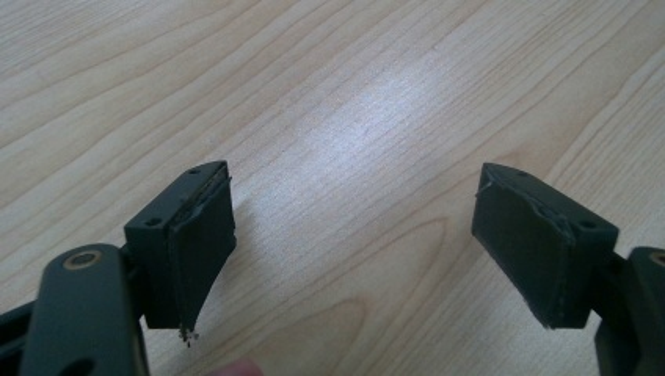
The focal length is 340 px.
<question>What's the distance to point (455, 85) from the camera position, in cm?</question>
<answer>Roughly 13.8cm.</answer>
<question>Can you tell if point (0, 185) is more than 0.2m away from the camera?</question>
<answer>No.</answer>
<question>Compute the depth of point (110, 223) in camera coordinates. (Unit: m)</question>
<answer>Roughly 0.113m.</answer>
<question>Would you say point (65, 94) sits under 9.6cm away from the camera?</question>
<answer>No.</answer>
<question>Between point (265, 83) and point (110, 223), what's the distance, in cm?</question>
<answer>Roughly 7.4cm.</answer>
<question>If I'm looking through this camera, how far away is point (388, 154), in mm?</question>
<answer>Roughly 127mm.</answer>
